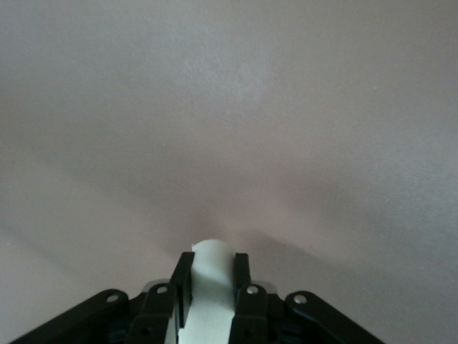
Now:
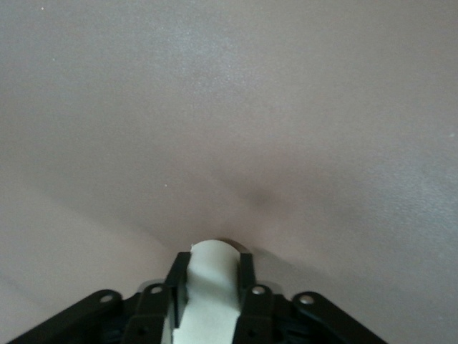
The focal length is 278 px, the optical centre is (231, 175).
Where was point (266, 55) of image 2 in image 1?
[233, 37]
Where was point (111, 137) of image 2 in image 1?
[121, 108]
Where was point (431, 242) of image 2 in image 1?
[366, 172]
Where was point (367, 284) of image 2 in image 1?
[322, 211]
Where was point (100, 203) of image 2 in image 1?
[114, 162]
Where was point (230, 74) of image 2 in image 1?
[208, 53]
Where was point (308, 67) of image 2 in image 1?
[265, 43]
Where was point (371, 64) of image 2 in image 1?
[310, 38]
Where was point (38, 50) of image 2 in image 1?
[65, 45]
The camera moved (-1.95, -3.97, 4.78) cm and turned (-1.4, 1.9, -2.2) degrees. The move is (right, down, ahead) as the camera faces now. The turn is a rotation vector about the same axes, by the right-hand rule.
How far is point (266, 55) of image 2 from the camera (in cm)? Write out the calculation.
Match in image 1: (233, 37)
Lens distortion: small
With the camera's turn undone = (233, 37) rotated by (1.4, -1.9, 2.2) degrees = (229, 28)
Disparity in x = 229 - 266 = -37 px
Pixels from centre = 229 - 231 = -2 px
Depth = (focal length * move right - pixels from centre * move ahead) / disparity = (278 * (-1.95) - (-2) * 4.78) / (-37) = (-542.1 - (-9.56)) / (-37) = -532.54 / (-37) = 14.4 cm
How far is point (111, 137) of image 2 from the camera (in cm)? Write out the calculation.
Match in image 1: (121, 108)
Lens distortion: small
With the camera's turn undone = (121, 108) rotated by (1.4, -1.9, 2.2) degrees = (112, 95)
Disparity in y = 95 - 137 = -42 px
Pixels from centre = 95 - 175 = -80 px
Depth = (focal length * move down - pixels from centre * move ahead) / disparity = (278 * (-3.97) - (-80) * 4.78) / (-42) = (-1103.66 - (-382.4)) / (-42) = -721.26 / (-42) = 17.2 cm
